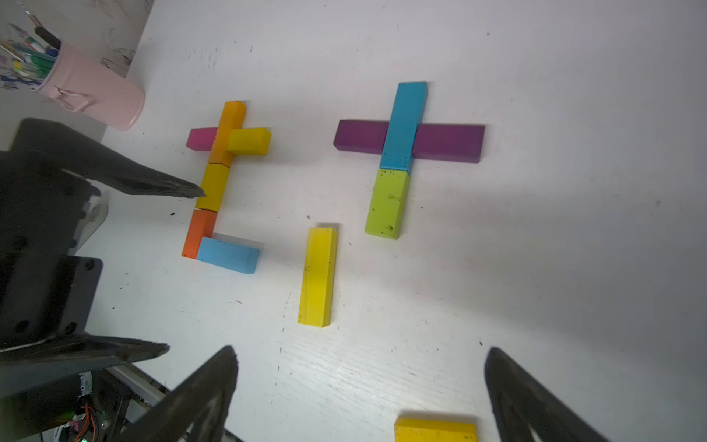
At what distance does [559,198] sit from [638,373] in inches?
4.62

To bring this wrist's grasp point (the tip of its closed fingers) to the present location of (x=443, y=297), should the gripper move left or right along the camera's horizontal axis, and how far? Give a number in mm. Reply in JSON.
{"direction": "right", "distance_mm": 76}

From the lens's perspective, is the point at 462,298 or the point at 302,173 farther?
the point at 302,173

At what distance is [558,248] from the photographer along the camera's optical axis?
0.629ft

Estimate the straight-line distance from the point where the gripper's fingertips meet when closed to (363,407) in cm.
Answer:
16.1

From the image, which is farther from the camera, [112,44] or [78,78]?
[112,44]

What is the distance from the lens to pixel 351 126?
0.276m

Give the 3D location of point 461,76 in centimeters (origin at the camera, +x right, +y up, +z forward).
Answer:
(11.0, 13.7, 25.5)

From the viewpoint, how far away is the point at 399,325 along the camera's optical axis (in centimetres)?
22.2

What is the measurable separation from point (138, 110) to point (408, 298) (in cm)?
60.1

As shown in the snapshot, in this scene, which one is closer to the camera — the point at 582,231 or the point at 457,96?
the point at 582,231

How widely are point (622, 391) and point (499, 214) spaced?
13.1 centimetres

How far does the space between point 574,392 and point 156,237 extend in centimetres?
51.0

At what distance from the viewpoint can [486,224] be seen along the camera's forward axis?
8.44 inches

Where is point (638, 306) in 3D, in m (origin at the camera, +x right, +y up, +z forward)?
(0.193, -0.055, 0.168)

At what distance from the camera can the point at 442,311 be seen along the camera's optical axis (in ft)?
0.695

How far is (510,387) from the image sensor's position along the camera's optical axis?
0.079 m

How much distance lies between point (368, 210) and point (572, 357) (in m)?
0.192

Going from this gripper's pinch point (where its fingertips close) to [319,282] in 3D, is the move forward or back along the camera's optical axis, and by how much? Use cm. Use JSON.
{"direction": "forward", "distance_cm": 15.1}

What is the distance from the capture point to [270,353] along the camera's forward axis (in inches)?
10.42

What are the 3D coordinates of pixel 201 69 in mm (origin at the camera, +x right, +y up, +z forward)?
(-273, 250, 442)

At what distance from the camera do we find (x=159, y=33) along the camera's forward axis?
0.540 m

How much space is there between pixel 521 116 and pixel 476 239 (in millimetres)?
113

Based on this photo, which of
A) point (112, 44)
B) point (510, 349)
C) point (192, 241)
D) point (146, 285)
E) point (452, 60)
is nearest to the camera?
point (510, 349)

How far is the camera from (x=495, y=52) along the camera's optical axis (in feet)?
0.813

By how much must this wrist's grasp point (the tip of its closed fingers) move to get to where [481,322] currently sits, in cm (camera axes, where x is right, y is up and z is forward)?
(10.1, -2.7, 10.4)

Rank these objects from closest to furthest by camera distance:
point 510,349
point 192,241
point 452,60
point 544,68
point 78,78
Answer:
point 510,349
point 544,68
point 452,60
point 192,241
point 78,78
